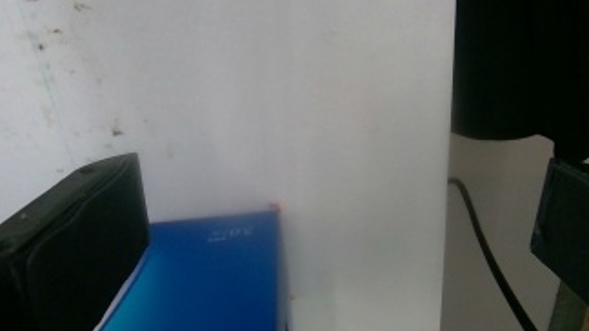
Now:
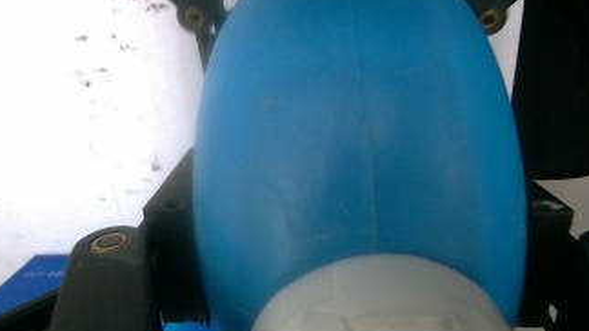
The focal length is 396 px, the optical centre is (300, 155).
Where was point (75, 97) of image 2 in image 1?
[27, 61]
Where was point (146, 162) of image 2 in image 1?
[106, 128]
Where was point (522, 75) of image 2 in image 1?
[462, 38]
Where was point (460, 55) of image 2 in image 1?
out of view
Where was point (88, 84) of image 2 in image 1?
[41, 47]
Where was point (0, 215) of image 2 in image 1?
out of view
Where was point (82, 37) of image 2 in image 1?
out of view
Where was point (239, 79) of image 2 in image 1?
out of view
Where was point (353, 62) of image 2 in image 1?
out of view
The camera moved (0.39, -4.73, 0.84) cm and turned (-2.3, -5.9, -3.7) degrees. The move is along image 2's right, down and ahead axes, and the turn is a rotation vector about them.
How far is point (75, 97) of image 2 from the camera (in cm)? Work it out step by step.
In image 1: (27, 61)
Lens distortion: small
With the camera's turn undone = (27, 61) rotated by (2.3, 5.9, 3.7) degrees = (87, 35)
Parallax in y = 35 - 97 = -62 px
Pixels from centre = 35 - 155 = -120 px
Depth = (focal length · move down - pixels from centre · move ahead) / parallax = (396 · (-4.73) - (-120) · 0.84) / (-62) = (-1873.08 - (-100.8)) / (-62) = -1772.28 / (-62) = 28.6 cm
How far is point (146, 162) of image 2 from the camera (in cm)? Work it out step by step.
In image 1: (106, 128)
Lens distortion: small
With the camera's turn undone = (106, 128) rotated by (2.3, 5.9, 3.7) degrees = (156, 103)
Parallax in y = 103 - 162 = -59 px
Pixels from centre = 103 - 155 = -52 px
Depth = (focal length · move down - pixels from centre · move ahead) / parallax = (396 · (-4.73) - (-52) · 0.84) / (-59) = (-1873.08 - (-43.68)) / (-59) = -1829.4 / (-59) = 31.0 cm
